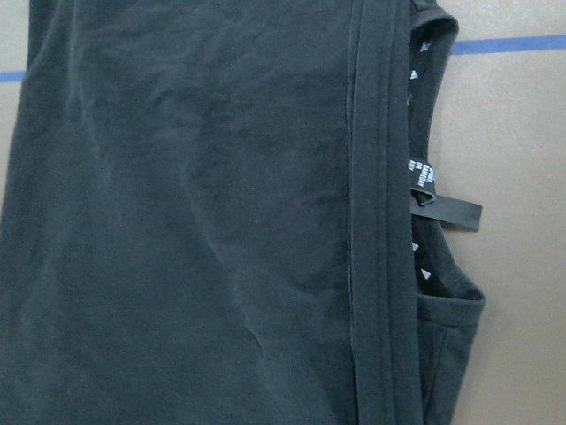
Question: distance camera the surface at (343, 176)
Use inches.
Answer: around 10.9 in

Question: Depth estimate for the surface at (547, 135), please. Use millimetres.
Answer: around 254 mm

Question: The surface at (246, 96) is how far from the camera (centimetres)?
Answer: around 30.5 cm

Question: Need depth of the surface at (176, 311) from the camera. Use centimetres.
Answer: around 28.2 cm

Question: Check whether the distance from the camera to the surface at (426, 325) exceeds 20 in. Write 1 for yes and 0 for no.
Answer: 0

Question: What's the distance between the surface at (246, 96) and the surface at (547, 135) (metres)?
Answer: around 0.203 m

